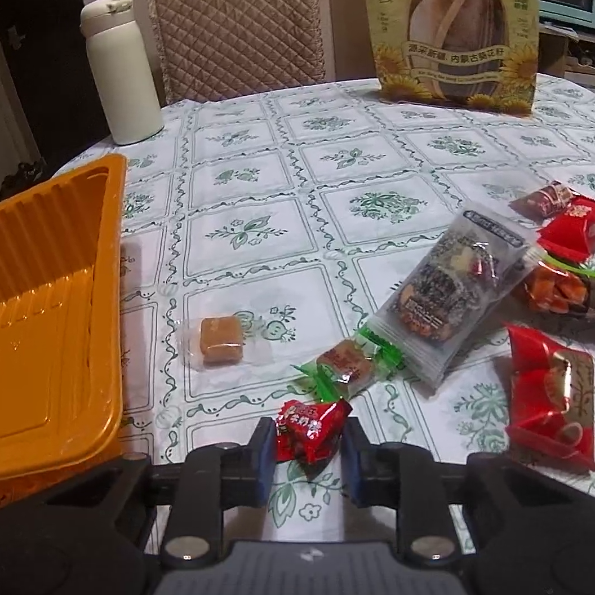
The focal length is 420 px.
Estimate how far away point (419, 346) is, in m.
0.177
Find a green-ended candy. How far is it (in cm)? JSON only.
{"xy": [349, 366], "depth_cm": 18.1}
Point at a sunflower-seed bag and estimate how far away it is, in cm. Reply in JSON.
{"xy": [454, 30], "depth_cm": 34.7}
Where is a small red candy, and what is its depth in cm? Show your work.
Location: (311, 426)
Endpoints: (314, 403), (314, 466)
Span in the image = 466 - 403 = 63 px
Physical span ~ 2.4 cm
Distance from the camera = focal length * physical span / span in the image = 420 * 2.4 / 63 = 16.0 cm
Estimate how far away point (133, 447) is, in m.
0.175
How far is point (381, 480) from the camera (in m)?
0.096
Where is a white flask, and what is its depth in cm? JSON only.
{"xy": [122, 73], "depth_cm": 37.6}
